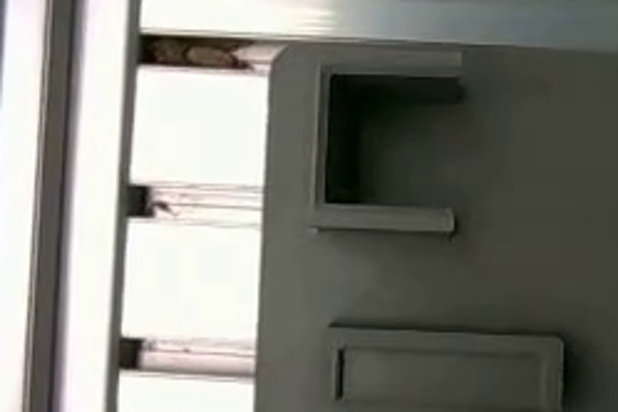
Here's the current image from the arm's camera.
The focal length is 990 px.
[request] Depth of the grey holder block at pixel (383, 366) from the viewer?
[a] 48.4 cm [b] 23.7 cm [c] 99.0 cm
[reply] b
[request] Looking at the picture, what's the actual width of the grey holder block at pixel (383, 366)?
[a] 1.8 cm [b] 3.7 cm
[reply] a
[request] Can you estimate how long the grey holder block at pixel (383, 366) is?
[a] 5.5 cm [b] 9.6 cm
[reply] a
